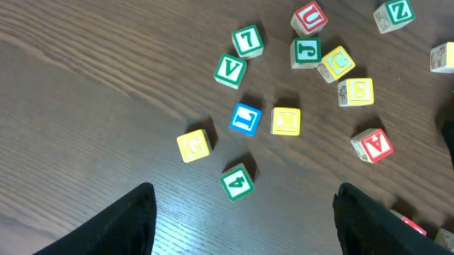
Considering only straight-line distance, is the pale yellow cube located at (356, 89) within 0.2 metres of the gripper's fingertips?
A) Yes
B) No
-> B
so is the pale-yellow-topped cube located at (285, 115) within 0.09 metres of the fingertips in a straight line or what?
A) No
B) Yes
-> A
